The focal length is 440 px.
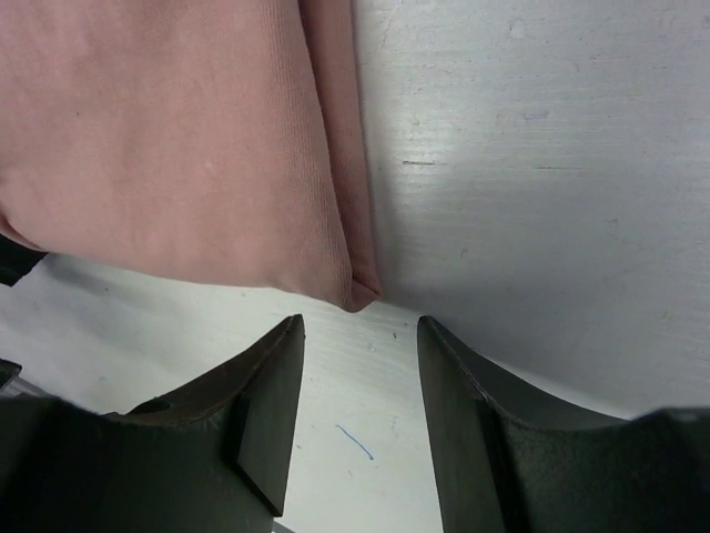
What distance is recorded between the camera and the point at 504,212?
117 mm

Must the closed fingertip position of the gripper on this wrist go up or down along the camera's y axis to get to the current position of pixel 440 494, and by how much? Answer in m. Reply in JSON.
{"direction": "down", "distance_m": 0.038}

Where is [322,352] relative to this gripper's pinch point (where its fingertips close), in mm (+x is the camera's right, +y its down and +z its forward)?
(-17, 16, 39)

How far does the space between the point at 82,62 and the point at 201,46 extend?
0.149 feet

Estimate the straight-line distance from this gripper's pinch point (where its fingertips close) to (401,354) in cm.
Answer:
2.5

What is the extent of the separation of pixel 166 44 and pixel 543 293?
0.405ft

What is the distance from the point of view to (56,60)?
13.2 cm

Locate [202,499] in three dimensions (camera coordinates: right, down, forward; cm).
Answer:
(-2.3, 3.2, 6.2)

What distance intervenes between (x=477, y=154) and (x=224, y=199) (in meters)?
0.077

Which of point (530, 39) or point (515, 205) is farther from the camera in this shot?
point (515, 205)

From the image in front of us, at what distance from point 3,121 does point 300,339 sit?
0.134m

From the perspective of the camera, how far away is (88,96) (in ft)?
0.444

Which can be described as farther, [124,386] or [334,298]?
[124,386]

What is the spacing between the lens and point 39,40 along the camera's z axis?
0.430 ft

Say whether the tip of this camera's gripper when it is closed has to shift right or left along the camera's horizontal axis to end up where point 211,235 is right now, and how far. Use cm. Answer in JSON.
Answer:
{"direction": "left", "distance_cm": 5.0}

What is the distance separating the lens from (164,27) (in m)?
0.113

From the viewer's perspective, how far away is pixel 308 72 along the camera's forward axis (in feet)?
0.356

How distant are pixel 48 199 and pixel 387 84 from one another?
0.145 m

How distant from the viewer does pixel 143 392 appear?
324 millimetres

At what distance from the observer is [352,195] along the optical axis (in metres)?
0.133

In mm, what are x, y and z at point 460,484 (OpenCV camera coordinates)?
(19, 42, 86)

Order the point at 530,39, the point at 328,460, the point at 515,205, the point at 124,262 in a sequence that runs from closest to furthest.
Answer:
the point at 530,39 < the point at 515,205 < the point at 124,262 < the point at 328,460

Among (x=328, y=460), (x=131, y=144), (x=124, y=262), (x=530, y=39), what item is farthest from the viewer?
(x=328, y=460)

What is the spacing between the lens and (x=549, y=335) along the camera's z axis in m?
0.129

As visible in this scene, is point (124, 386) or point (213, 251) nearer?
point (213, 251)

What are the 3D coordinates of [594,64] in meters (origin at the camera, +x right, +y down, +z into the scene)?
(0.049, -0.044, 0.091)

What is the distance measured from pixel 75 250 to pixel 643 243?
0.692 ft
